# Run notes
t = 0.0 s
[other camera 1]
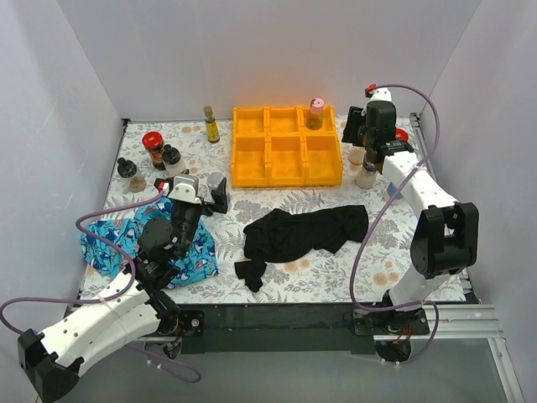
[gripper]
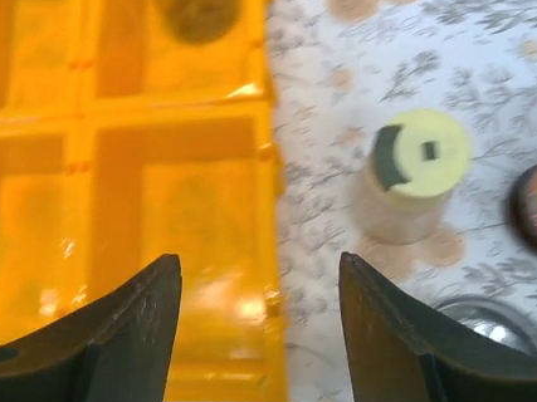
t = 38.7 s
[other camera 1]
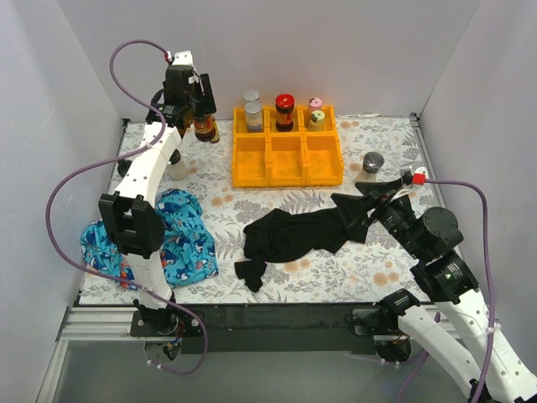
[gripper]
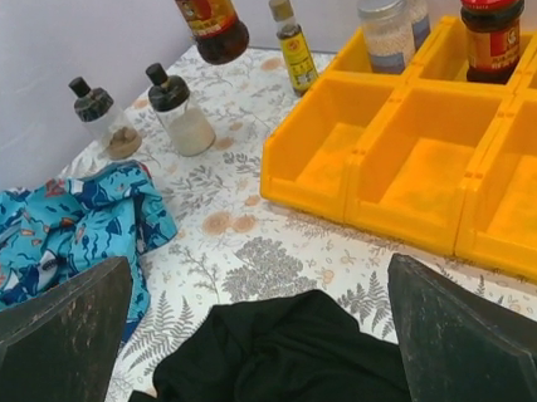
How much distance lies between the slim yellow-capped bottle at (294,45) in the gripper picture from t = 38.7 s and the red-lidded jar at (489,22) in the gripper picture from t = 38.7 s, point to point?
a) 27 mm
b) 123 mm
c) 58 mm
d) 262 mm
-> d
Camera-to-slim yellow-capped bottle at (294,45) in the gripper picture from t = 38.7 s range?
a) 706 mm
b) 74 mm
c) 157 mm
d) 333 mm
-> a
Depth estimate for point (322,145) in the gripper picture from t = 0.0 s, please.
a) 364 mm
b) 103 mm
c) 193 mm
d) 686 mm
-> a
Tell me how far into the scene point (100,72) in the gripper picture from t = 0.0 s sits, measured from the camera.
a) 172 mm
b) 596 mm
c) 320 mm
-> c
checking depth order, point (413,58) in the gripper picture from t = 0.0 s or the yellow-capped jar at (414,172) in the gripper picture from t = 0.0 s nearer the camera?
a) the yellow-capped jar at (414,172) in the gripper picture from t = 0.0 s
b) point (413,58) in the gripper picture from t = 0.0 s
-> a
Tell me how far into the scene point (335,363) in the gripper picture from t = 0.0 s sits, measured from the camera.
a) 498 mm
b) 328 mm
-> b
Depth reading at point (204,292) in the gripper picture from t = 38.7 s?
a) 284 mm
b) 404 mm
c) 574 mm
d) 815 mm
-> c
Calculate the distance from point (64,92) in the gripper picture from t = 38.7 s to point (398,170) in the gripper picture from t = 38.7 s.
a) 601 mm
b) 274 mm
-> a
